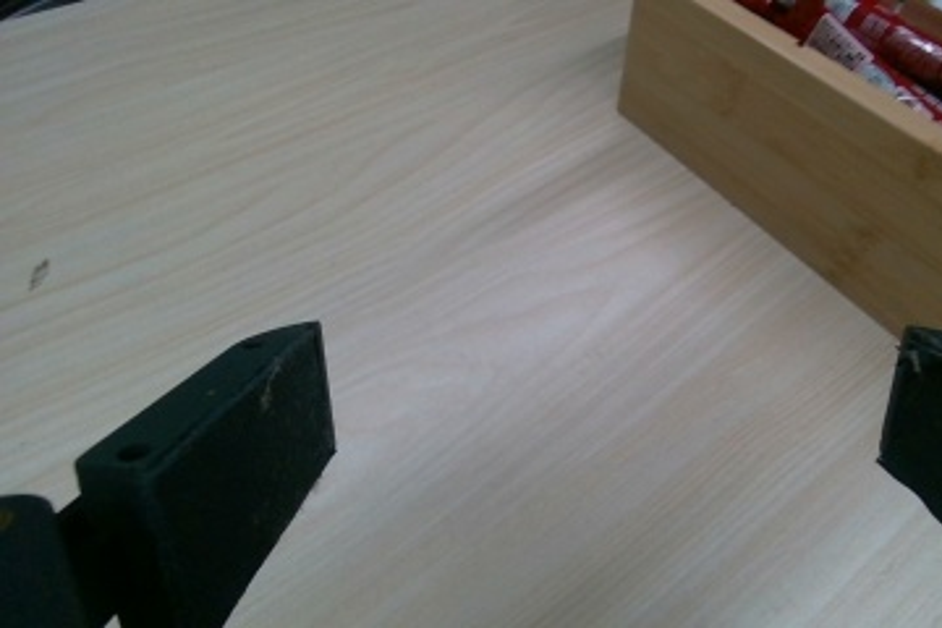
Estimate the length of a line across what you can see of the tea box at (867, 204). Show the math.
True size ≈ 7.3 cm
Endpoints: (824, 276), (921, 115)
Apparent size = √((921 - 824)² + (276 - 115)²) = 188 px
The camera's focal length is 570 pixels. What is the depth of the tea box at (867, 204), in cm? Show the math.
Depth = focal length × true size / apparent size = 570 × 7.3 / 188 = 22.1 cm
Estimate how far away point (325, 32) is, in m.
0.340
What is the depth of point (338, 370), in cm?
21.4
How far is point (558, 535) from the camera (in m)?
0.184
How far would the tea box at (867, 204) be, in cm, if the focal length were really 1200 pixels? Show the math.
Depth = focal length × true size / apparent size = 1200 × 7.3 / 188 = 46.6 cm
